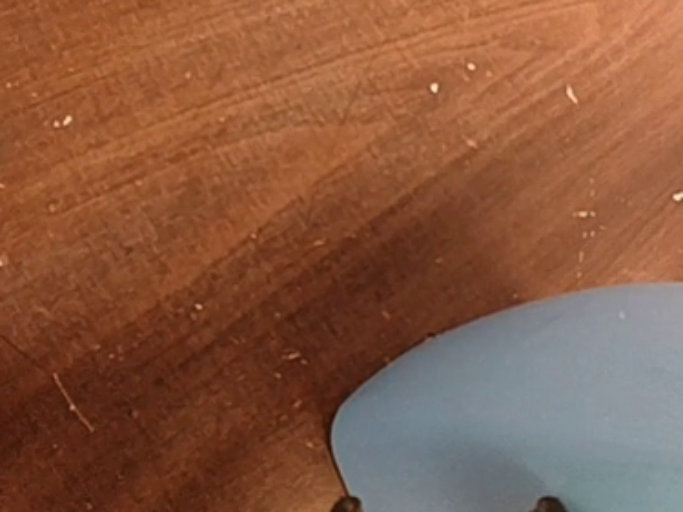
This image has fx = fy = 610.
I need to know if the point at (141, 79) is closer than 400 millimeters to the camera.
Yes.

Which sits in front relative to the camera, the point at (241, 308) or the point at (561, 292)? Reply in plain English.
I'd say the point at (241, 308).

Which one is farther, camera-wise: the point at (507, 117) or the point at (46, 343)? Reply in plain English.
The farther one is the point at (507, 117).

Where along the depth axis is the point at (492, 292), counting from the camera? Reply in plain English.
Estimated at 202 millimeters.

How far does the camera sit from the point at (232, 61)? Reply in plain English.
The point at (232, 61) sits about 199 millimeters away.

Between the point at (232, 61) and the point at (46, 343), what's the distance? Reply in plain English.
It comes to 108 millimeters.

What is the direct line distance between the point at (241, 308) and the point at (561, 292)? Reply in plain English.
I get 113 millimeters.

